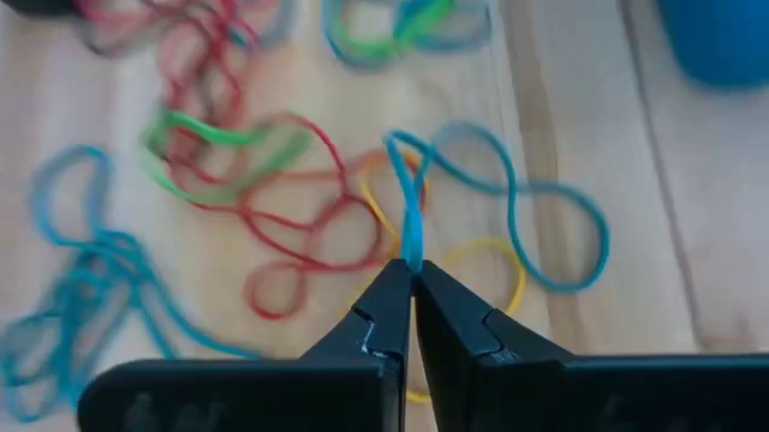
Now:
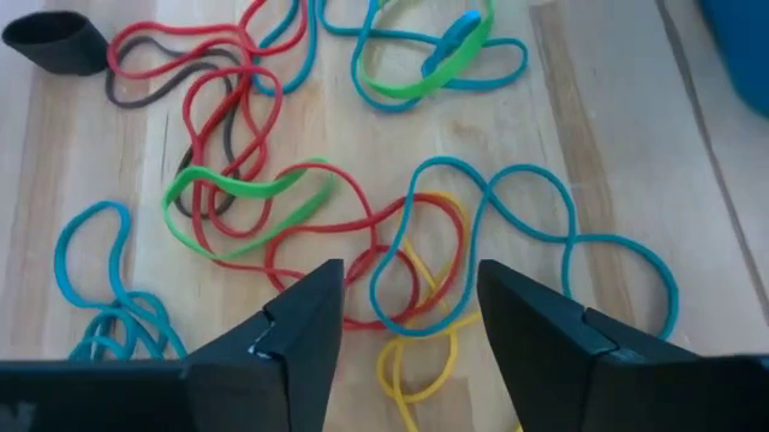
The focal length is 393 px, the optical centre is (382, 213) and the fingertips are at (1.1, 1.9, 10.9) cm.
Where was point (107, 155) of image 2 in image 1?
[84, 100]
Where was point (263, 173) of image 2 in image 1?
[239, 120]
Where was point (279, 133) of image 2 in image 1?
[255, 84]
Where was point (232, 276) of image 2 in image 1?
[207, 216]
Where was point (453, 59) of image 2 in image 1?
[421, 16]
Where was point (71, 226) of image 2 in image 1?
[49, 168]
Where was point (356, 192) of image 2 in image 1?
[327, 146]
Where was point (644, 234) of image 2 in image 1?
[583, 183]
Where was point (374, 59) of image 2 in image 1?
[349, 15]
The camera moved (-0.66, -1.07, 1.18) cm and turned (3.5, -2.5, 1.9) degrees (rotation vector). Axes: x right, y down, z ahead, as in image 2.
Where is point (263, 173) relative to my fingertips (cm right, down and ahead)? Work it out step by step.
Match in image 1: (239, 120)
Lens distortion: small
Without the rotation = (239, 120) rotated by (-3.5, 2.5, -1.9) degrees = (257, 151)
Shift in y = 151 - 173 = -22 px
Pixels from centre = 151 - 213 = -62 px
Depth = (focal length · move down - pixels from centre · move ahead) / shift = (393 · (-1.07) - (-62) · 1.18) / (-22) = (-420.51 - (-73.16)) / (-22) = -347.35 / (-22) = 15.8 cm
Right of the camera = (x - centre x) · depth / focal length = (263 - 382) · 15.8 / 393 = -4.8 cm
Down from the camera = (y - centre y) · depth / focal length = (173 - 213) · 15.8 / 393 = -1.6 cm
Offset = (right, down, depth) - fingertips = (-4.8, -1.6, 15.8) - (1.1, 1.9, 10.9) = (-5.9, -3.5, 4.9) cm
Between the fingers? no
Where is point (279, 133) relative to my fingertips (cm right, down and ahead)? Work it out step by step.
Match in image 1: (255, 84)
Lens distortion: small
Without the rotation = (255, 84) rotated by (-3.5, 2.5, -1.9) degrees = (272, 115)
Shift in y = 115 - 133 = -18 px
Pixels from centre = 115 - 213 = -98 px
Depth = (focal length · move down - pixels from centre · move ahead) / shift = (393 · (-1.07) - (-98) · 1.18) / (-18) = (-420.51 - (-115.64)) / (-18) = -304.87 / (-18) = 16.9 cm
Right of the camera = (x - centre x) · depth / focal length = (279 - 382) · 16.9 / 393 = -4.4 cm
Down from the camera = (y - centre y) · depth / focal length = (133 - 213) · 16.9 / 393 = -3.4 cm
Offset = (right, down, depth) - fingertips = (-4.4, -3.4, 16.9) - (1.1, 1.9, 10.9) = (-5.5, -5.3, 6.0) cm
Between the fingers? no
